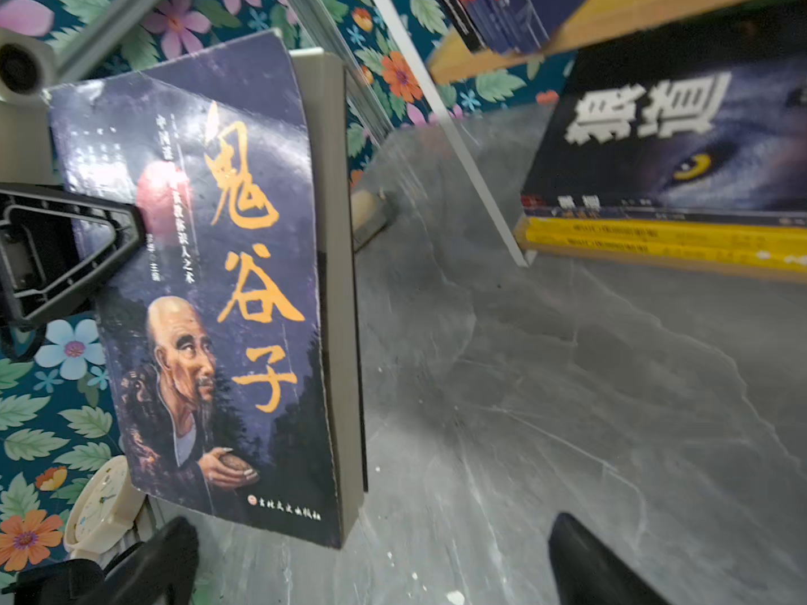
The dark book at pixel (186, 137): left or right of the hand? left
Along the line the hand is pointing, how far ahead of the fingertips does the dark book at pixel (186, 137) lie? 116 millimetres
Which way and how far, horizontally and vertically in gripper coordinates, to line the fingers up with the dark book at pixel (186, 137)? left: 75 millimetres, then up: 78 millimetres
